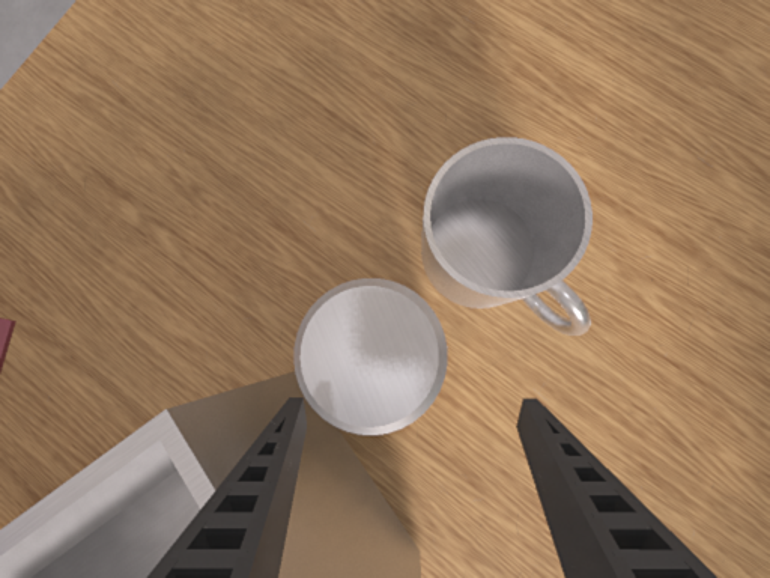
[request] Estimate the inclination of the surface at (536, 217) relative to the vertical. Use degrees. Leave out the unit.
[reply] 1
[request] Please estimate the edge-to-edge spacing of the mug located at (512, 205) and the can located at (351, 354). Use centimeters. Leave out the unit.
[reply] 2.1
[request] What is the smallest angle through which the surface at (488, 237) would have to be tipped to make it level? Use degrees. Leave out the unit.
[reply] 0
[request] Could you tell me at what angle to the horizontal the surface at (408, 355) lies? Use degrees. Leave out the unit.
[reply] 0
